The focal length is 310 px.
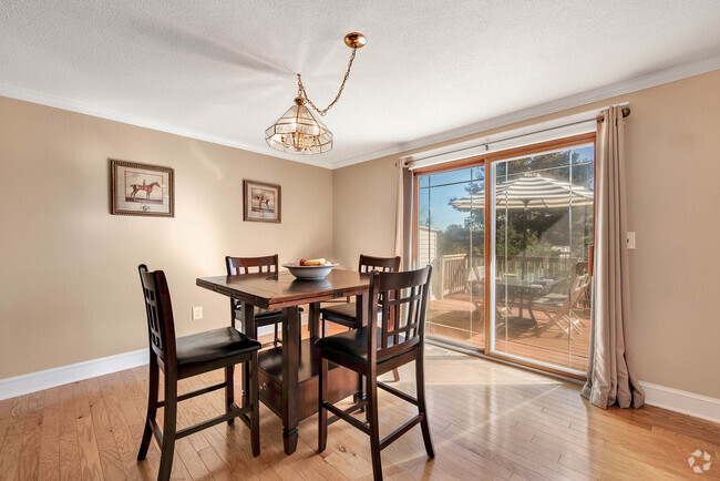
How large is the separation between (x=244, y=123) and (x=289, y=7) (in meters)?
1.73

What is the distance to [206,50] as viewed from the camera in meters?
1.97

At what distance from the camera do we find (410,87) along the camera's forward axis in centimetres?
243

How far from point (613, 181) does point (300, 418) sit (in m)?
2.70

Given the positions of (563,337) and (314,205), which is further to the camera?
(314,205)

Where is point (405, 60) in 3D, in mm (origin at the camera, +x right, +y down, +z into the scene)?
(305, -1195, 2072)

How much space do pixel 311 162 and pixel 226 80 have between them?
2.18m

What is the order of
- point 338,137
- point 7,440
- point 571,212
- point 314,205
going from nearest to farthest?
point 7,440 → point 571,212 → point 338,137 → point 314,205

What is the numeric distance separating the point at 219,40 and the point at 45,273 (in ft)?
7.75

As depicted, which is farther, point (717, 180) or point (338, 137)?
point (338, 137)

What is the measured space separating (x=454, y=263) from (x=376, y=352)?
88.8 inches

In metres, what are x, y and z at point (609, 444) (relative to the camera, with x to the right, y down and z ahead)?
(1.45, 1.19, 1.81)

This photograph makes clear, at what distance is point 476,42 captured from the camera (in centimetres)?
189

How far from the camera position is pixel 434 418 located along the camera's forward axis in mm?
2105

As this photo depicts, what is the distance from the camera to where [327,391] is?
189cm

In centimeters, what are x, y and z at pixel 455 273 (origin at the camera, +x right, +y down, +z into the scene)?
(107, 37, 349)

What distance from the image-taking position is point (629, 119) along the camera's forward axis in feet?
7.64

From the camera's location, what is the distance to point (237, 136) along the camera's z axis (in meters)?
3.54

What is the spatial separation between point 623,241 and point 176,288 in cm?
395

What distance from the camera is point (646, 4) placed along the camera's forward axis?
1.59 m

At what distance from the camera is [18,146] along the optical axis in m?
2.44

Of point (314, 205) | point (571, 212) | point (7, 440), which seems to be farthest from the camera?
point (314, 205)

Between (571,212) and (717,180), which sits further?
(571,212)
